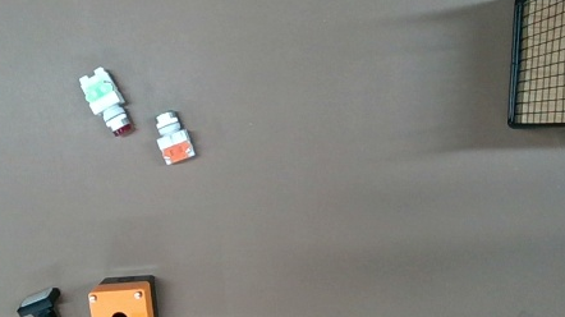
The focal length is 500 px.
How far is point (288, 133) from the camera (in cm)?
63.3
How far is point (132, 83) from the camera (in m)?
0.631
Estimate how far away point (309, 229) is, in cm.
65.1
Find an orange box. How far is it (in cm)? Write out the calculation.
Pixel: (122, 303)
Edge pixels: (90, 315), (157, 311)
Apparent size = √((157 − 90)² + (315 − 311)²) = 67 px
Real size ≈ 8.2 cm
Distance from the camera = focal length × real size / apparent size = 500 × 8.2 / 67 = 61.2 cm
